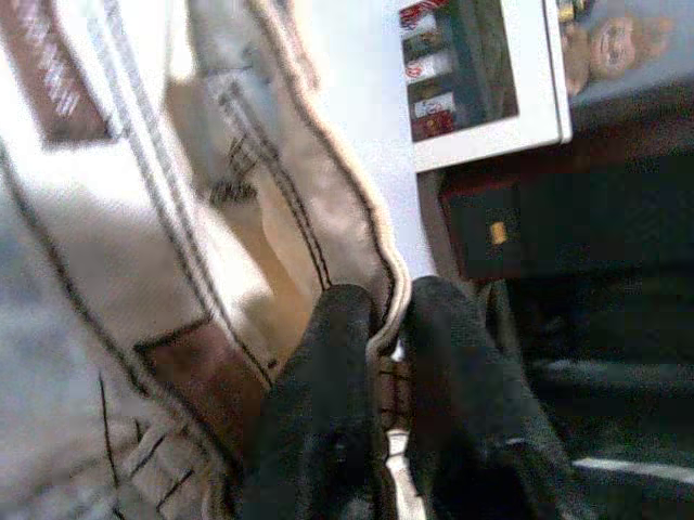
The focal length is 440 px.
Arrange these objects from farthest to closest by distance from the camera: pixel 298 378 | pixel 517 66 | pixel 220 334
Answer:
pixel 517 66 > pixel 220 334 > pixel 298 378

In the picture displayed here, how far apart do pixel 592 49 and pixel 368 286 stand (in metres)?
1.15

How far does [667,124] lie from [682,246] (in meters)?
0.25

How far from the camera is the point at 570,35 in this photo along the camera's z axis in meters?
0.99

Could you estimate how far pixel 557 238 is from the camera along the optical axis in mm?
986

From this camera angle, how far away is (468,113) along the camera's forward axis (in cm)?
89.6

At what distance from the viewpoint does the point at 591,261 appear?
3.224 ft

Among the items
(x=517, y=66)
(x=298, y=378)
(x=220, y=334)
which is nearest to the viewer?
(x=298, y=378)

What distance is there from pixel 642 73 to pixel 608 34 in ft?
0.52

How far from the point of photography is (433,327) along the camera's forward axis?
0.250 feet

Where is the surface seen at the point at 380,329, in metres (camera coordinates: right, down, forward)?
(0.007, 0.015, 0.085)

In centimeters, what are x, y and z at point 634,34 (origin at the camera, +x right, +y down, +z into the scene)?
(63.7, -48.2, 96.0)

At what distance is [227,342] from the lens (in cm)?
10.1

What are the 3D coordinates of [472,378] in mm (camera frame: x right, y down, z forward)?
(19, 18, 64)

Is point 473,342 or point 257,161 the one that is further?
point 257,161

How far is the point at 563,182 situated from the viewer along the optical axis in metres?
0.92

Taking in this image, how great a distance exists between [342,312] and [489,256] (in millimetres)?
1057

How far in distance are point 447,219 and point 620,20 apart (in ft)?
1.85

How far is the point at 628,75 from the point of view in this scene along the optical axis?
1.05 m

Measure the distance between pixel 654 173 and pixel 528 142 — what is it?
0.25 m

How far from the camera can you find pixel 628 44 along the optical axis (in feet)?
3.16

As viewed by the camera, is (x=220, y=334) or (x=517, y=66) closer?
(x=220, y=334)

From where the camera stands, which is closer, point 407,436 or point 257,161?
point 407,436
